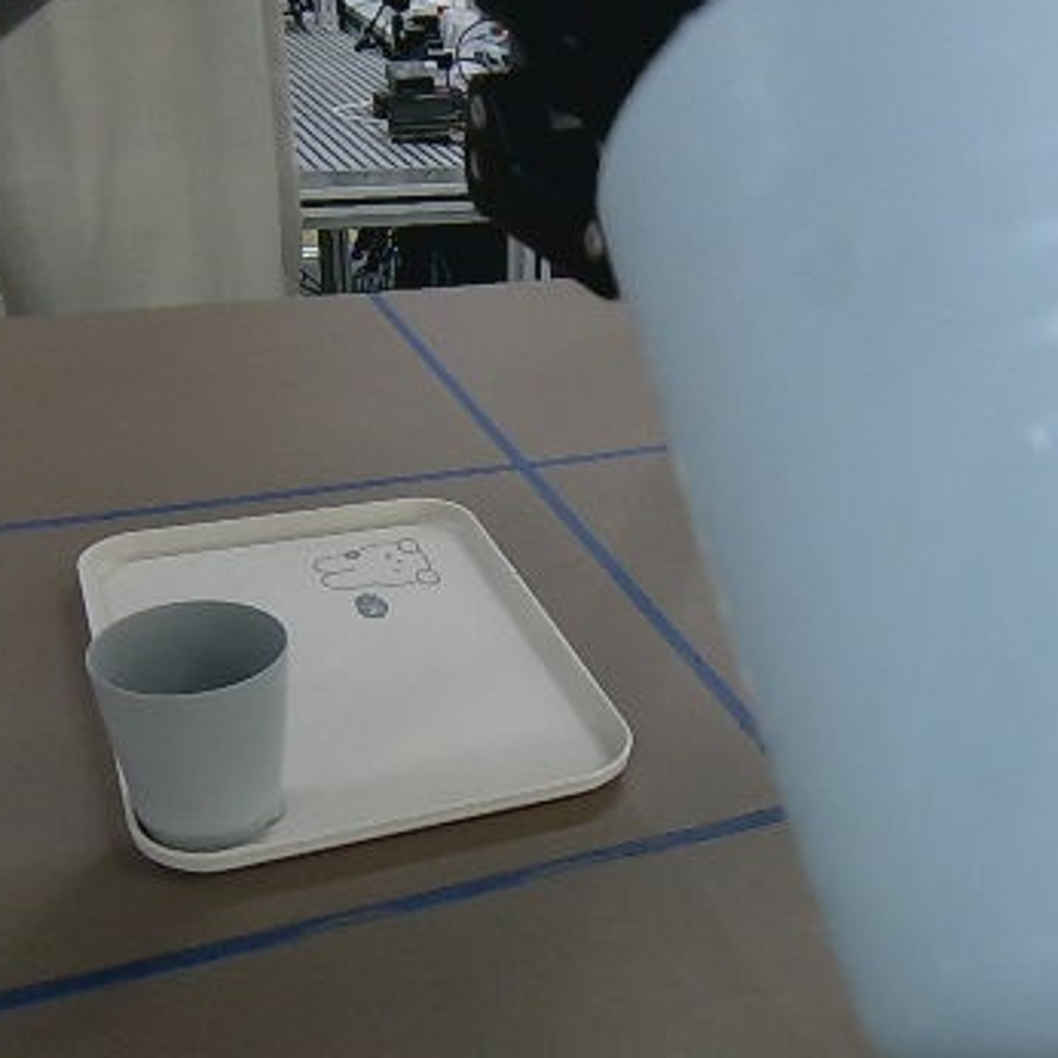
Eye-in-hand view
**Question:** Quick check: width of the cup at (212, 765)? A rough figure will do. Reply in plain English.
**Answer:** 7 cm

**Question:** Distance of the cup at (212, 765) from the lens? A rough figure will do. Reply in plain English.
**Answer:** 56 cm from the camera.

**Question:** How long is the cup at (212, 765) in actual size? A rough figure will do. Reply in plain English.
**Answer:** I'd say 10 cm.

